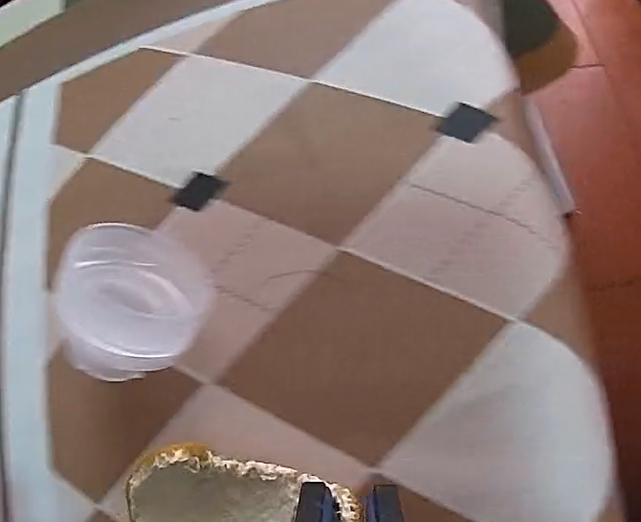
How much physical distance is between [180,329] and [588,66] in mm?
675

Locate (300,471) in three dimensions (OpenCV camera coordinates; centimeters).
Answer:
(-0.5, 5.3, 14.3)

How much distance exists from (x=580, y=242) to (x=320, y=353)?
0.514 meters

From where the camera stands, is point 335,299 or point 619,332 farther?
point 619,332

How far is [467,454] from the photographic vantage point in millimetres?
135

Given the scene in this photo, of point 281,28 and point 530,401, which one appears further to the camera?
point 281,28

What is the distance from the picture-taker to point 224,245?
17.2 centimetres

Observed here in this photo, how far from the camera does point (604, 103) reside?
63.4cm

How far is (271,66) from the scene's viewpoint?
192 mm

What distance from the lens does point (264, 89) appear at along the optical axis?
189mm

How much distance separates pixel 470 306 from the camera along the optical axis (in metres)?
0.147

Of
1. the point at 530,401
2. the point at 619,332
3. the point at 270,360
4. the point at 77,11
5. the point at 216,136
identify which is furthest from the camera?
the point at 619,332

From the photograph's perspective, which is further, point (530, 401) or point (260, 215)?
point (260, 215)

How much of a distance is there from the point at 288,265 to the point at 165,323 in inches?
1.47

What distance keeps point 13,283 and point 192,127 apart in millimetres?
84

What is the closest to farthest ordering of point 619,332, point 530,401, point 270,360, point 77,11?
1. point 530,401
2. point 270,360
3. point 77,11
4. point 619,332

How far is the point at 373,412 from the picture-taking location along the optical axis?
144 millimetres

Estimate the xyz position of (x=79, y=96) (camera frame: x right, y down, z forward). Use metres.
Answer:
(-0.095, -0.068, 0.215)

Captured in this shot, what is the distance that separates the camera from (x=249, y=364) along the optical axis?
15.8 cm

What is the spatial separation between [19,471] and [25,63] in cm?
17.7

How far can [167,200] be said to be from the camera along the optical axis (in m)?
0.184

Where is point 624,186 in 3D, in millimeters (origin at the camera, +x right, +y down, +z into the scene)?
(334, -93, 594)

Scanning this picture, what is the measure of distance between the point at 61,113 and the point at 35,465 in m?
0.133
